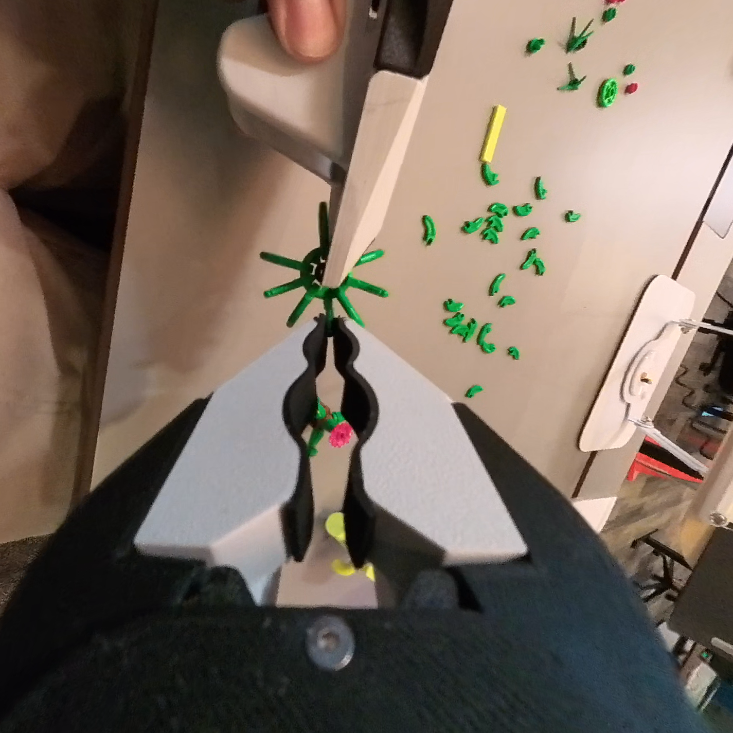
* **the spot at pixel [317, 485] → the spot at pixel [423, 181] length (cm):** 20.9
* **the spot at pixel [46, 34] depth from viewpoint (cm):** 16.5
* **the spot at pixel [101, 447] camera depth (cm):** 19.3
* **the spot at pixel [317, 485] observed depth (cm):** 28.8
